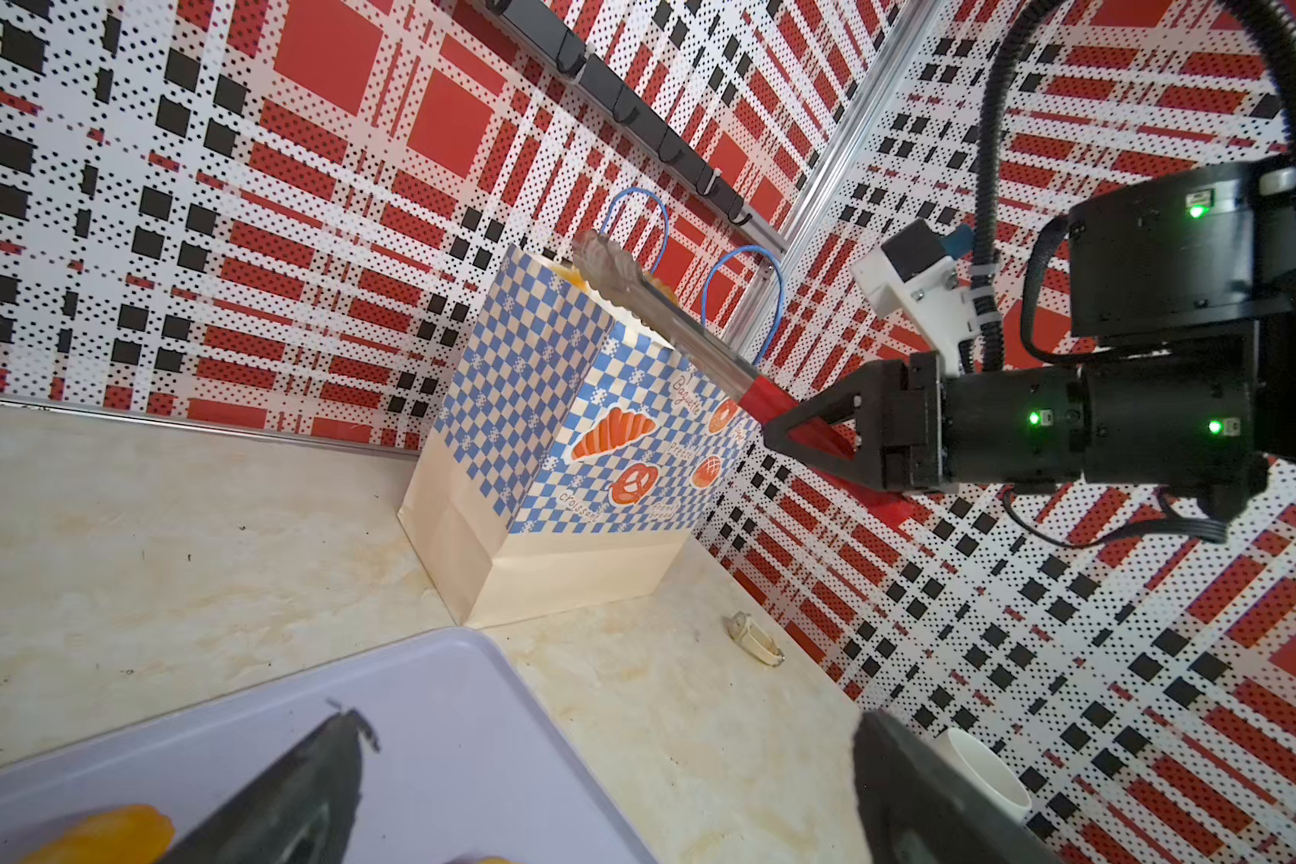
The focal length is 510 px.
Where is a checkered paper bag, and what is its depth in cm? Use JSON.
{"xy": [584, 441], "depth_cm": 39.3}
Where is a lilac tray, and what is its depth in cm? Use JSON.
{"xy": [478, 783], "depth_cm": 33.0}
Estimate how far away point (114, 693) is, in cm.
27.7
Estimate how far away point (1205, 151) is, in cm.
55.7
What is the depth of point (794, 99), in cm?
73.0
